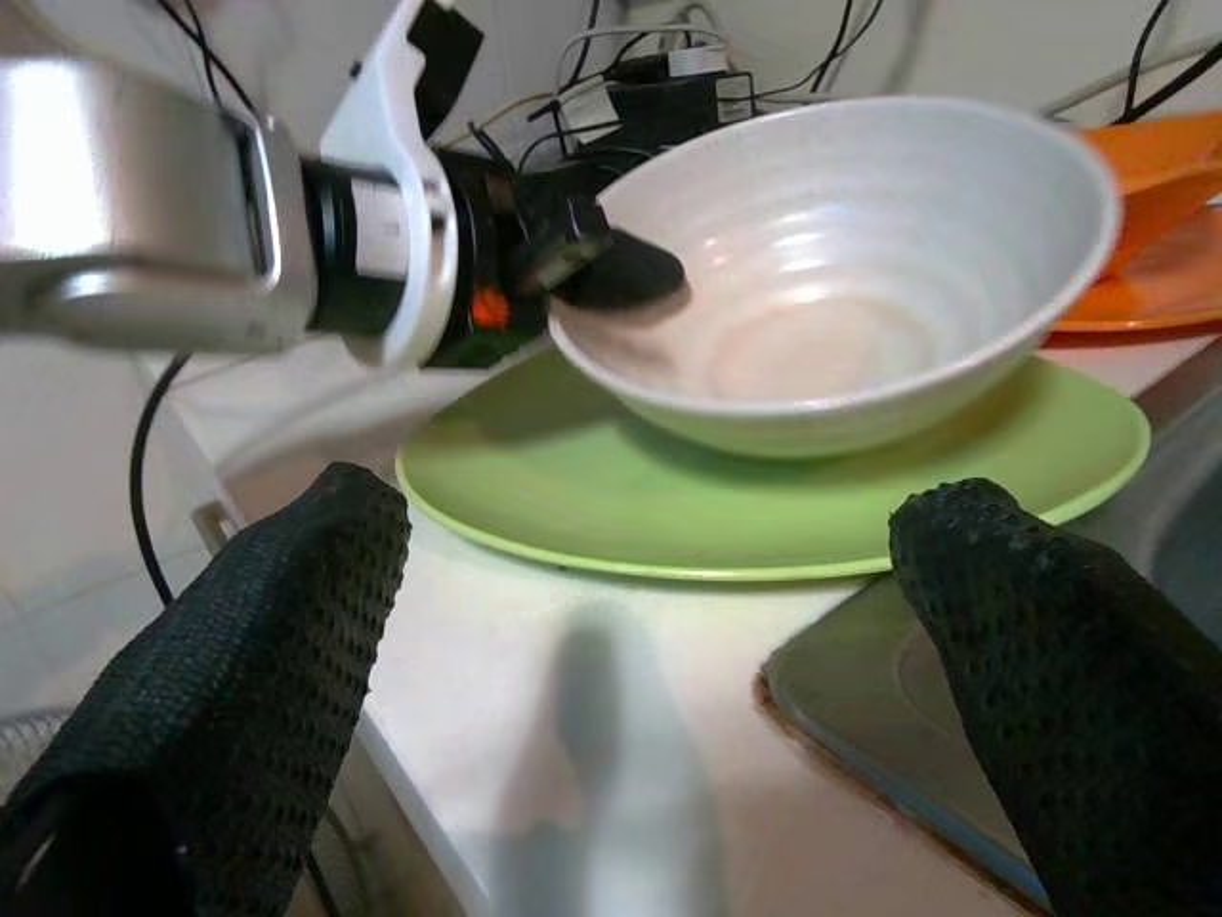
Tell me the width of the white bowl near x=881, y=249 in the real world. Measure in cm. 15.5 cm
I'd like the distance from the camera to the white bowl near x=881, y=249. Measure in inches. 10.7 in
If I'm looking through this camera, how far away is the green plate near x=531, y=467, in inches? 10.4 in
